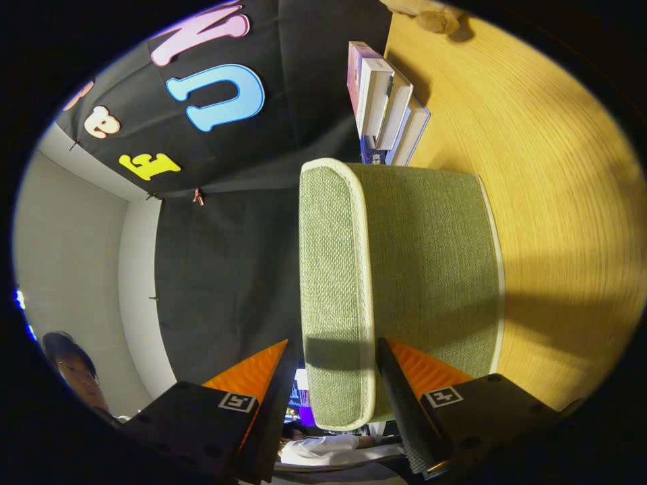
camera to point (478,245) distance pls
16.1 centimetres
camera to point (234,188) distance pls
124.1 centimetres
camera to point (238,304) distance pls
108.6 centimetres
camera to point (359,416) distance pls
10.3 centimetres
